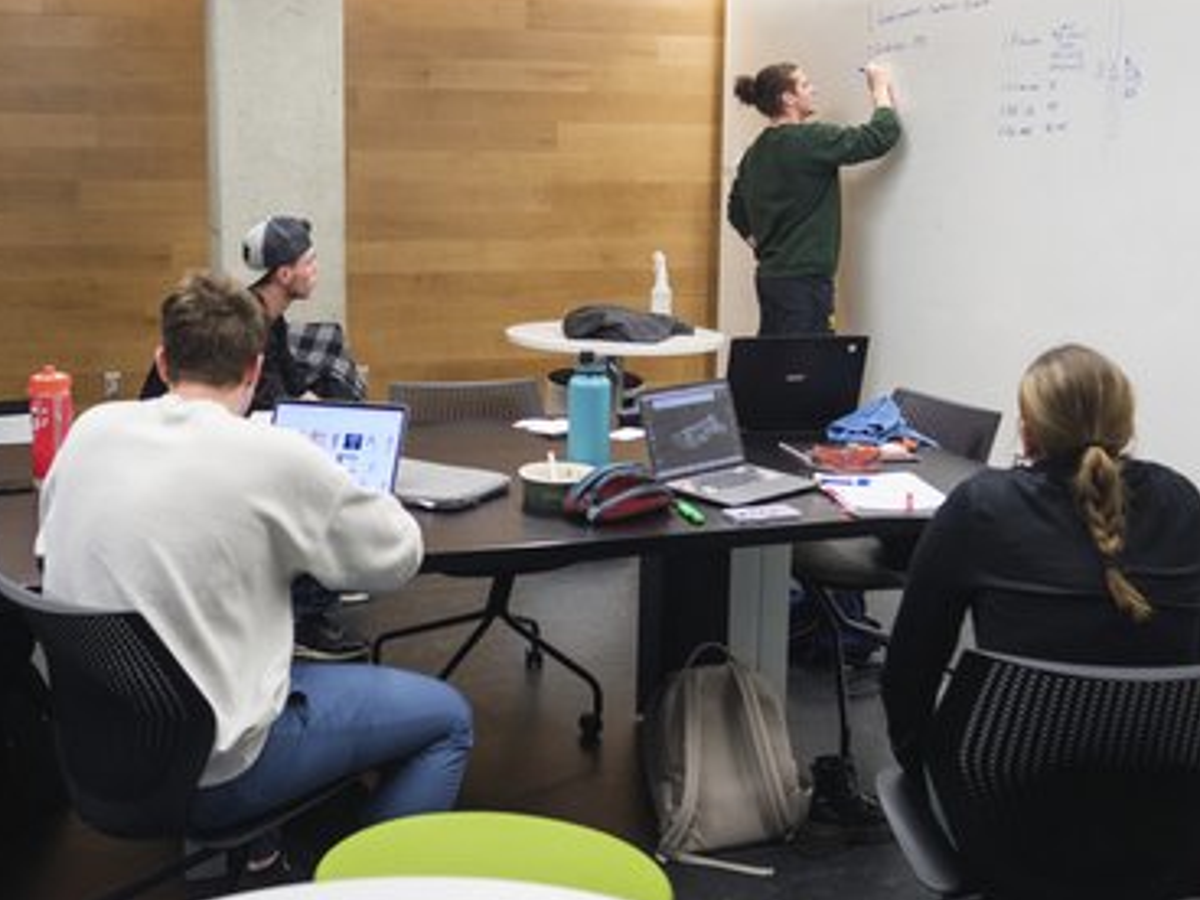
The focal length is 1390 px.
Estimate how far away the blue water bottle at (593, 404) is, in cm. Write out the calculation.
Edges: (589, 354), (589, 466)
Real size across the line of sight ≈ 24.9 cm
Apparent size = 466 - 354 = 112 px
Depth = focal length · real size / apparent size = 1390 · 24.9 / 112 = 309.0 cm
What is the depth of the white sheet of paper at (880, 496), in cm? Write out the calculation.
Edges: (825, 494), (943, 492)
Real size across the line of sight ≈ 24.6 cm
Apparent size = √((943 - 825)² + (494 - 492)²) = 118 px
Depth = focal length · real size / apparent size = 1390 · 24.6 / 118 = 289.8 cm
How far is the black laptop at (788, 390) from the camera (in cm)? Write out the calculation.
Edges: (724, 377), (865, 377)
Real size across the line of sight ≈ 35.3 cm
Apparent size = 865 - 724 = 141 px
Depth = focal length · real size / apparent size = 1390 · 35.3 / 141 = 348.0 cm
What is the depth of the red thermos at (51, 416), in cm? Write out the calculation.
Edges: (40, 369), (45, 478)
Real size across the line of sight ≈ 22.8 cm
Apparent size = √((45 - 40)² + (478 - 369)²) = 109 px
Depth = focal length · real size / apparent size = 1390 · 22.8 / 109 = 290.8 cm
